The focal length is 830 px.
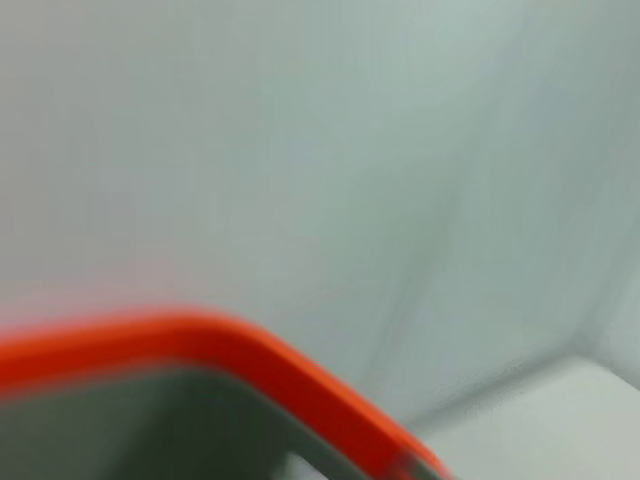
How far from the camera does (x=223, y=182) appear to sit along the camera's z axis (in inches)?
14.89

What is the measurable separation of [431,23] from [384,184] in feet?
0.312

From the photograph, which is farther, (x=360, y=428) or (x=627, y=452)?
(x=627, y=452)

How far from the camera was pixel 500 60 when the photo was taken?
0.485m

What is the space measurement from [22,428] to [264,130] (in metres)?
0.162

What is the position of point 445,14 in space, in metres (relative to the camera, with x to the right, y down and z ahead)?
(0.065, -0.116, 0.425)

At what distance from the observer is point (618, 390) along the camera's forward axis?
2.711ft

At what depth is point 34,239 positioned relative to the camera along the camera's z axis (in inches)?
12.75

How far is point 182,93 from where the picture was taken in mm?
335

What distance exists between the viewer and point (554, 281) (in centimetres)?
74.1

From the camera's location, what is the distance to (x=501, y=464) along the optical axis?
669 mm

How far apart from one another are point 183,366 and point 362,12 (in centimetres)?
18.2

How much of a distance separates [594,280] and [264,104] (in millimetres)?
543

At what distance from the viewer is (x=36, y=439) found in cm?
35.4

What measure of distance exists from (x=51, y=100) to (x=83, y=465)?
0.174 metres

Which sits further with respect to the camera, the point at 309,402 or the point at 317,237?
the point at 317,237

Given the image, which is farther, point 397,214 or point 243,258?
point 397,214

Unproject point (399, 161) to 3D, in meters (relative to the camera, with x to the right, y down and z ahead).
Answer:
(0.045, -0.045, 0.469)

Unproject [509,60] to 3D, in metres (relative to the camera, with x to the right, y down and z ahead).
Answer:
(0.113, -0.107, 0.492)

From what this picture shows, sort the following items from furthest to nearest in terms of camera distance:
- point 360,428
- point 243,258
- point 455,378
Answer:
point 455,378
point 243,258
point 360,428

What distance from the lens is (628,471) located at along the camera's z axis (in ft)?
2.325

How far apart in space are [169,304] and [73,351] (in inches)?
2.46

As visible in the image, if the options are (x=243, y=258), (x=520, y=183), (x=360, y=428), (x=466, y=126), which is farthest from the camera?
(x=520, y=183)
